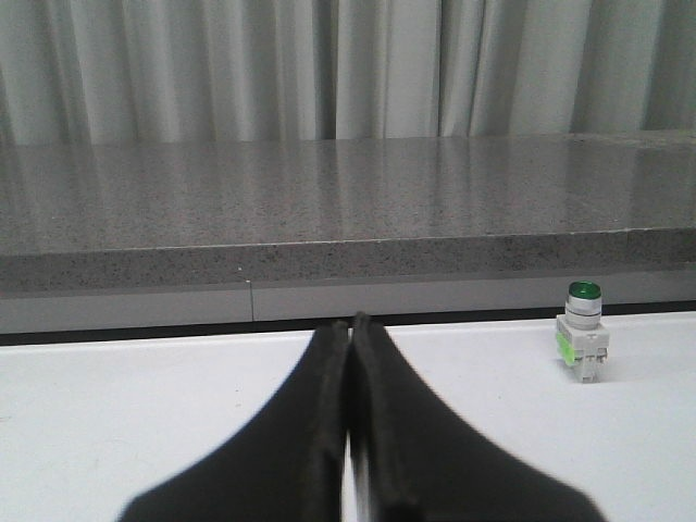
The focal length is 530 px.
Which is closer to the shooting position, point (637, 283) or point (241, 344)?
point (241, 344)

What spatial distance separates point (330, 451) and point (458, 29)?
1.082 metres

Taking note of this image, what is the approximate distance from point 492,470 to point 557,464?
34.7 cm

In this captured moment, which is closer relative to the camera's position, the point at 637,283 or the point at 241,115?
the point at 637,283

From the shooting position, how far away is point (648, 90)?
1.134 m

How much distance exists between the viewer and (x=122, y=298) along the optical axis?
527mm

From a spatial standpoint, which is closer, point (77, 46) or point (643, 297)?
point (643, 297)

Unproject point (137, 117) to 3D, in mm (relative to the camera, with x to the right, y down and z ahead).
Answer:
(-435, -245, 1105)

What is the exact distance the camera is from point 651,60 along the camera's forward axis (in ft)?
3.630

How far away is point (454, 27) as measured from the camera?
105.0 centimetres

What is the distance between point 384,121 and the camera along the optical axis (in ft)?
3.646

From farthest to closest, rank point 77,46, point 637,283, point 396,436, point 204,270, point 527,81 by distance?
point 527,81 → point 77,46 → point 637,283 → point 204,270 → point 396,436

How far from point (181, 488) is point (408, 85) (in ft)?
3.516

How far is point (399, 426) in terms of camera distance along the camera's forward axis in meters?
0.076

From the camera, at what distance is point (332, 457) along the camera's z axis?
0.076m

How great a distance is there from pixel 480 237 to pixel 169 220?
334mm

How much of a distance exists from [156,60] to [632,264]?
896 mm

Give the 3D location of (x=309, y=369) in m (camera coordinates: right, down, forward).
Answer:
(-0.007, 0.025, 0.100)

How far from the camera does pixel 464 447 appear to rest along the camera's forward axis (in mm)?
71

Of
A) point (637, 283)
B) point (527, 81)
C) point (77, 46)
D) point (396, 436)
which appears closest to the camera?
point (396, 436)

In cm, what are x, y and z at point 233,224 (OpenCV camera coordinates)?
(-12.3, -1.3, 56.8)

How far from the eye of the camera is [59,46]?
1047 millimetres

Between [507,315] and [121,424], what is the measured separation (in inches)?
14.82
